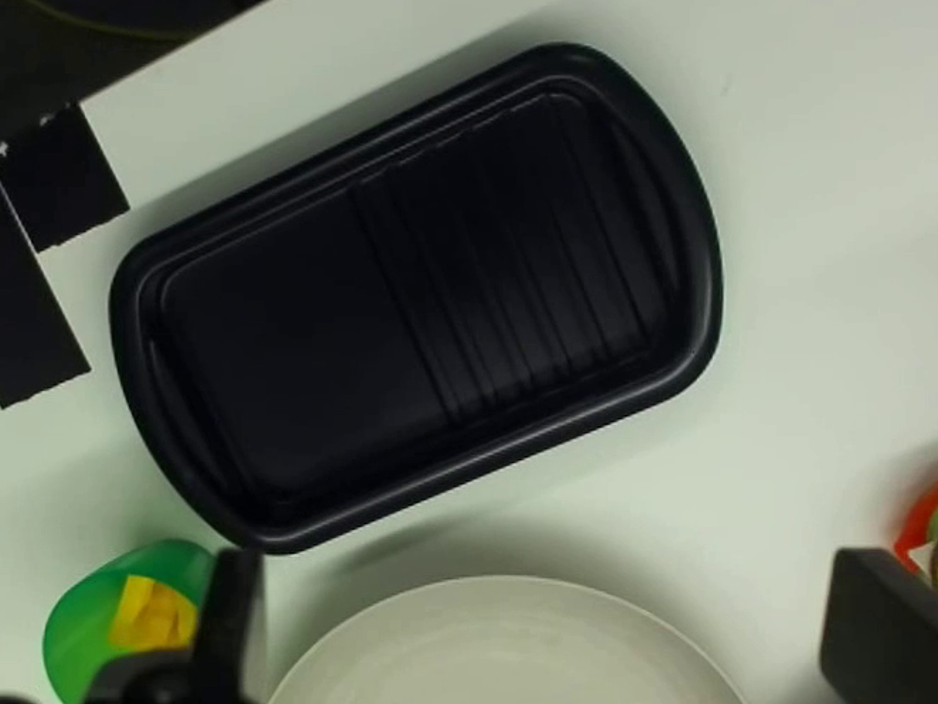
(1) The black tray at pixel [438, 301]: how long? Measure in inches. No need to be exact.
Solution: 10 inches.
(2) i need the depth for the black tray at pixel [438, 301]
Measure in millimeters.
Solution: 458 millimeters.
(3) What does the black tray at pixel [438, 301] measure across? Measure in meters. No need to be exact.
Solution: 0.15 meters.
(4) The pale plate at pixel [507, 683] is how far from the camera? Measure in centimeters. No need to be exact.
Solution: 50 centimeters.
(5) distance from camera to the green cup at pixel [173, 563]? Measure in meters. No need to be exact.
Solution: 0.46 meters.
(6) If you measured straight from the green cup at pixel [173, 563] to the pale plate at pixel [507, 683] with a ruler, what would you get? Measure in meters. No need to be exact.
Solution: 0.17 meters.
